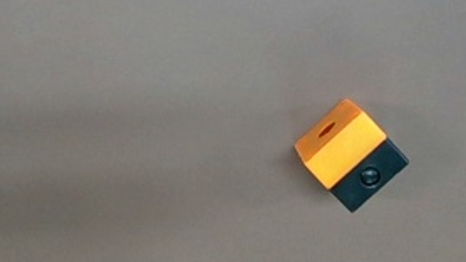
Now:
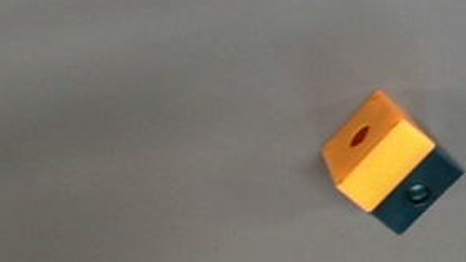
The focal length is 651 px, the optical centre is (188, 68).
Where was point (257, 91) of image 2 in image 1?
[246, 87]
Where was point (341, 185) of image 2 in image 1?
[307, 163]
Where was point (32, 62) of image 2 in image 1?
[63, 39]
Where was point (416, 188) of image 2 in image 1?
[369, 173]
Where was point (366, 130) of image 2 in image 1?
[332, 125]
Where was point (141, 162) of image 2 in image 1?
[141, 137]
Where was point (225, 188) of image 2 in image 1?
[209, 169]
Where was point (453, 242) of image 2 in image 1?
[398, 242]
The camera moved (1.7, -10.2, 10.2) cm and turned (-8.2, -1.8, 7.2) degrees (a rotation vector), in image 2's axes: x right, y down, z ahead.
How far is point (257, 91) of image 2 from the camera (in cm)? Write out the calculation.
Same point in image 1: (246, 87)
Lens distortion: small
Without the rotation = (246, 87) rotated by (8.2, 1.8, -7.2) degrees = (263, -15)
Disparity in y = -15 - 91 = -106 px
Pixels from centre = -15 - 68 = -83 px
Depth = (focal length × move down - pixels from centre × move ahead) / disparity = (651 × (-10.2) - (-83) × 10.2) / (-106) = (-6640.2 - (-846.6)) / (-106) = -5793.6 / (-106) = 54.7 cm
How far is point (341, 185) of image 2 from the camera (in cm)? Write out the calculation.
Same point in image 1: (307, 163)
Lens distortion: small
Without the rotation = (307, 163) rotated by (8.2, 1.8, -7.2) degrees = (332, 53)
Disparity in y = 53 - 185 = -132 px
Pixels from centre = 53 - 68 = -15 px
Depth = (focal length × move down - pixels from centre × move ahead) / disparity = (651 × (-10.2) - (-15) × 10.2) / (-132) = (-6640.2 - (-153)) / (-132) = -6487.2 / (-132) = 49.1 cm
